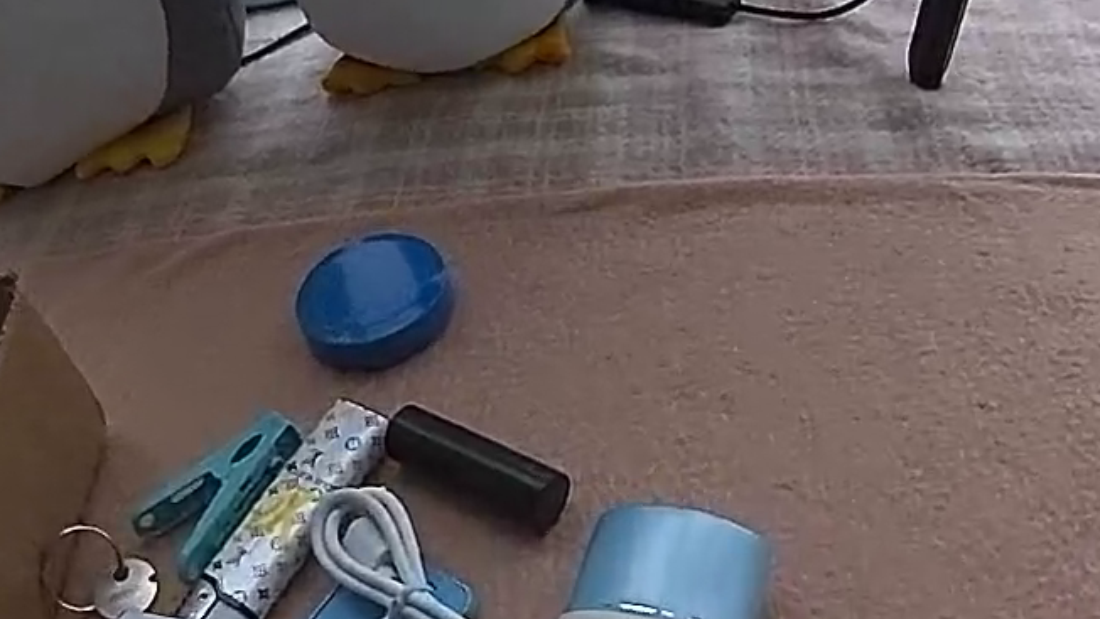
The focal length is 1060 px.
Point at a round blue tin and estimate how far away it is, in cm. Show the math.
Location: (377, 301)
Edges: (302, 337), (447, 265)
Size in the image = √((447 − 302)² + (337 − 265)²) = 162 px
Physical size ≈ 4.8 cm
Depth = focal length × physical size ÷ size in the image = 1060 × 4.8 ÷ 162 = 31.4 cm
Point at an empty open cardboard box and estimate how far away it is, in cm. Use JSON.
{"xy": [10, 439], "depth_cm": 23.9}
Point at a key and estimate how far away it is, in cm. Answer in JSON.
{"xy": [112, 582], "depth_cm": 26.2}
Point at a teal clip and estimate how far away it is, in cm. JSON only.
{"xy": [213, 481], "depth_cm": 27.2}
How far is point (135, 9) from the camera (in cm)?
35.2
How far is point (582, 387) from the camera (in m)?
0.292
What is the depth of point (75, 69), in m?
0.355
